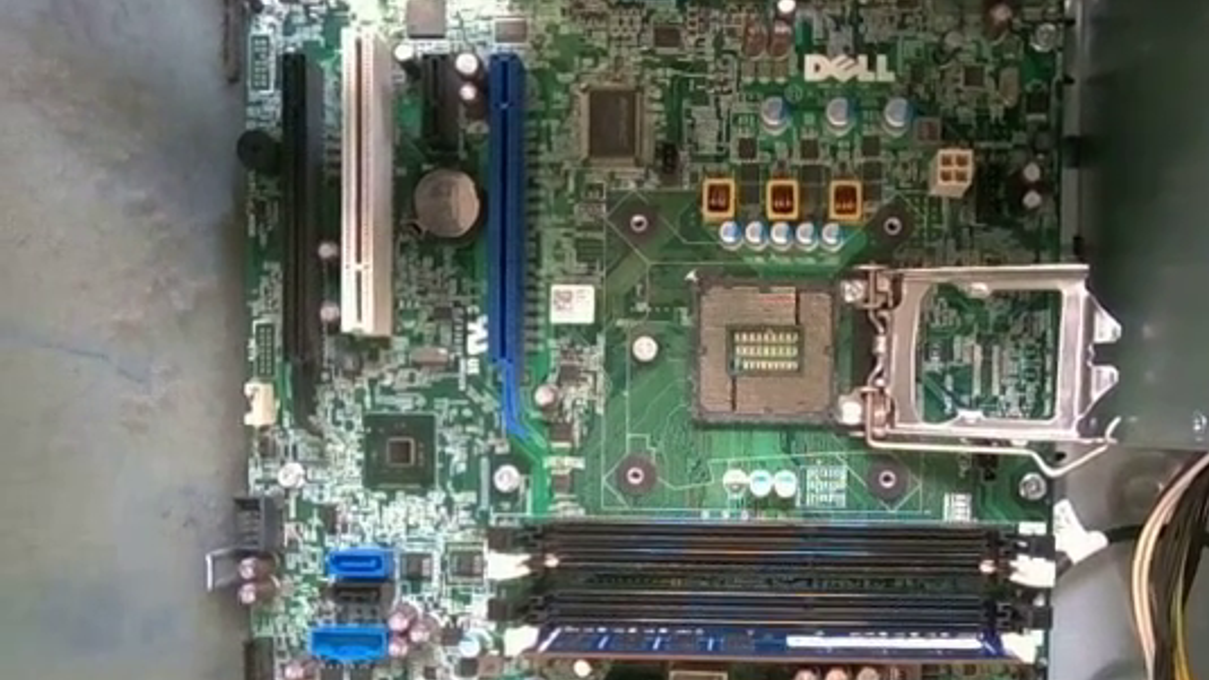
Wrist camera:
**Quick one: the empty processor socket wider than 20 millimeters? Answer yes or no.**
yes

**Where the green motherboard at pixel (656, 249) currently is, that's where the ram at pixel (769, 642) should go; what's the move in the camera's left/right, up/down and forward/back directions? (Unit: millimeters)**
left 33 millimeters, up 114 millimeters, forward 18 millimeters

**In this photo, would you say the ram is down or up from the empty processor socket?**
down

